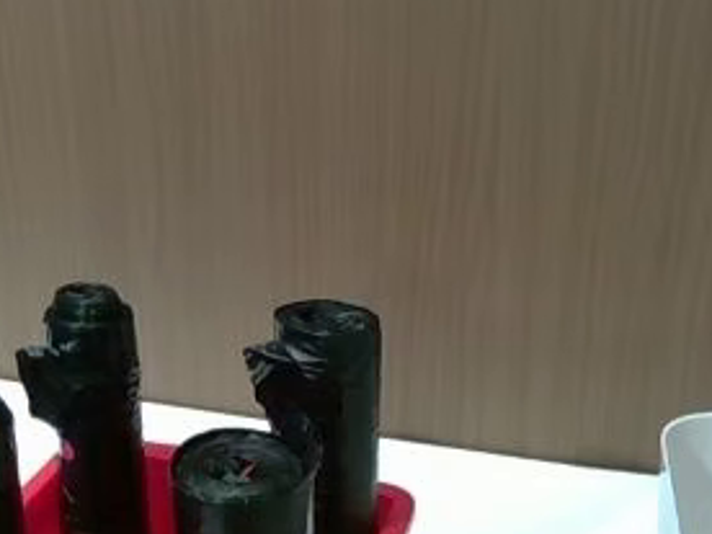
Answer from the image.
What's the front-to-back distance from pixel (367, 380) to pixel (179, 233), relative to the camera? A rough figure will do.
The additional distance from the camera to pixel (179, 233), beyond pixel (367, 380), is 23 centimetres.

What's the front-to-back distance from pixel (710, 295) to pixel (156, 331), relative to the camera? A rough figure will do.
The additional distance from the camera to pixel (156, 331), beyond pixel (710, 295), is 10 centimetres.

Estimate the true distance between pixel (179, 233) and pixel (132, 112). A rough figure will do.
Taking depth into account, pixel (179, 233) and pixel (132, 112) are 8 centimetres apart.

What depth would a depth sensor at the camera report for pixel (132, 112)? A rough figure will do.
The range from the camera to pixel (132, 112) is 63 centimetres.

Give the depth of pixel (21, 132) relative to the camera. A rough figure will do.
The depth of pixel (21, 132) is 65 centimetres.

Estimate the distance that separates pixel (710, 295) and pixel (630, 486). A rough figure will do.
Measured point to point, pixel (710, 295) and pixel (630, 486) are 12 centimetres apart.

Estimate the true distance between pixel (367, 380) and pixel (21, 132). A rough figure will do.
The distance from pixel (367, 380) to pixel (21, 132) is 35 centimetres.

